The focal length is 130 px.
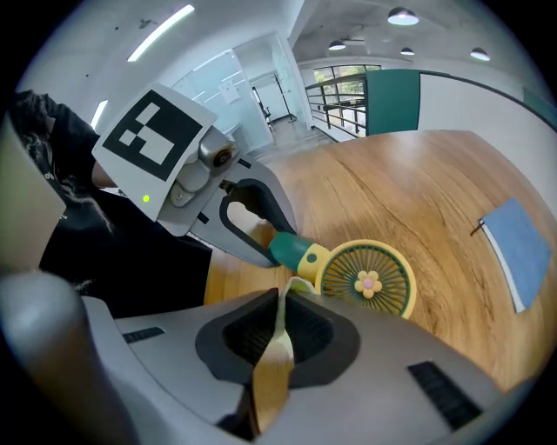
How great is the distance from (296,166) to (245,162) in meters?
0.180

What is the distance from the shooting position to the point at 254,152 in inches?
115.87

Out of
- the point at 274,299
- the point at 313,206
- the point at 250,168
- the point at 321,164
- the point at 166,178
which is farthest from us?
the point at 321,164

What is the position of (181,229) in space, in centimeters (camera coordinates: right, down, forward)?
(-8.4, 0.4, 9.7)

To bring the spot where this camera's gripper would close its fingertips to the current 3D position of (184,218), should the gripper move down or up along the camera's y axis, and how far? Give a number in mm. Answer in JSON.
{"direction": "up", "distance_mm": 59}

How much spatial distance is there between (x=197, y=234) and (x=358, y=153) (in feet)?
1.053

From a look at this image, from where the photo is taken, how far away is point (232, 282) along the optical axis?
0.551 ft

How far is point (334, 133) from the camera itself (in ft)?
6.780

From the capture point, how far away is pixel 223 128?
8.141ft

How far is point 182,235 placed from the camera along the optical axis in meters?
0.097

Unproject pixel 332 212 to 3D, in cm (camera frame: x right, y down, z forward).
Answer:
(7.3, -1.8, 17.8)

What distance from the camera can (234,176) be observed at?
12.5 cm

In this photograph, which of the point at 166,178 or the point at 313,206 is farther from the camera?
the point at 313,206

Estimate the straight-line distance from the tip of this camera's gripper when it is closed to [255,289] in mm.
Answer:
59

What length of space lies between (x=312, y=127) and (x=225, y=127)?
2097 mm

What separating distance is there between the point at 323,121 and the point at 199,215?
359.3 cm

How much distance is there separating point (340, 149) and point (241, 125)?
326.3 centimetres

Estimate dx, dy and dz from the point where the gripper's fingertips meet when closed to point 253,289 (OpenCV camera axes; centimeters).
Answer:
(-2.7, 2.7, 4.7)

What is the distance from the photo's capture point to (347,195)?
18.6cm

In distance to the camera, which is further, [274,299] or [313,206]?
[313,206]

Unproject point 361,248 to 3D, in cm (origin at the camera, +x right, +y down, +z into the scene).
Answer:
(6.8, 1.9, 10.0)

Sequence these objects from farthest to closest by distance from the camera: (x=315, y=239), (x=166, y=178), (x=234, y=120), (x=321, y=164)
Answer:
(x=234, y=120) → (x=321, y=164) → (x=315, y=239) → (x=166, y=178)

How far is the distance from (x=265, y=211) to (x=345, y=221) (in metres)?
0.106

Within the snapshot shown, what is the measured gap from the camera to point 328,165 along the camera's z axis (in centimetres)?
24.5

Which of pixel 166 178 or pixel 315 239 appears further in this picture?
pixel 315 239

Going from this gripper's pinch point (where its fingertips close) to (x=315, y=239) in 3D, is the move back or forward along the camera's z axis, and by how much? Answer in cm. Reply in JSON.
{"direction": "forward", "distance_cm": 5.8}

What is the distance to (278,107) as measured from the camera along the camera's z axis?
3697 mm
